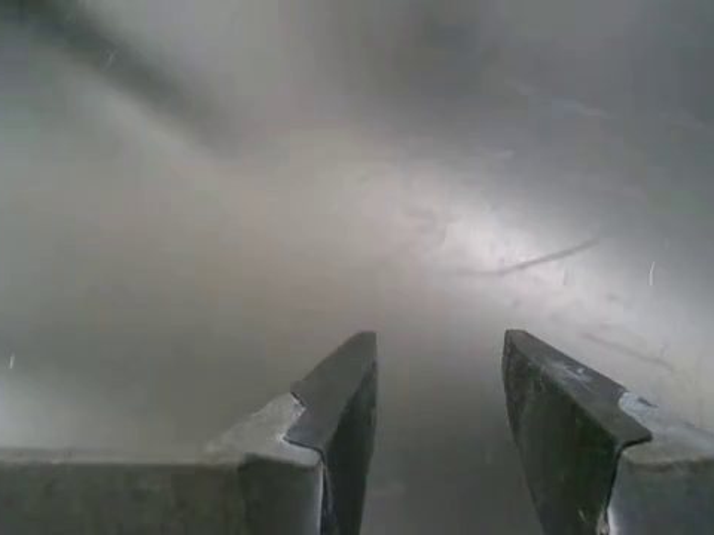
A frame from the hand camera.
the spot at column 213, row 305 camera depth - 227 mm
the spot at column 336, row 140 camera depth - 233 mm
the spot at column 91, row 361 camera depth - 238 mm
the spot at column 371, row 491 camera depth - 183 mm
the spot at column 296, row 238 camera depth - 224 mm
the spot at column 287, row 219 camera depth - 228 mm
